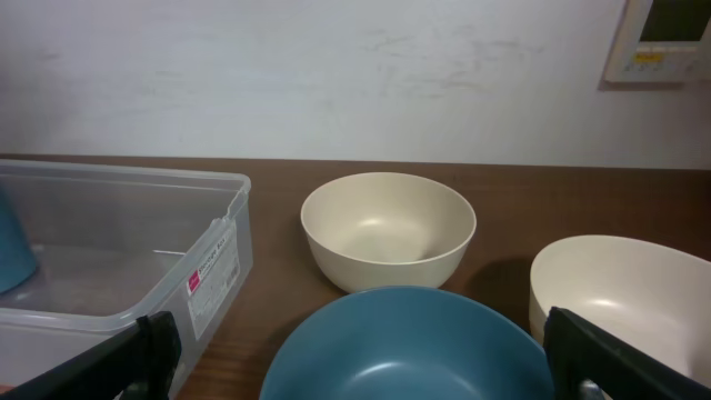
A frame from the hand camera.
Sliding the container near x=111, y=222 over to the blue bowl near x=422, y=327 would move it in the image in this vertical direction: down.
From the camera's view, relative to the container near x=111, y=222, the blue bowl near x=422, y=327 is on the right.
the depth move for the container near x=111, y=222 to reach the blue bowl near x=422, y=327, relative to the camera, is closer
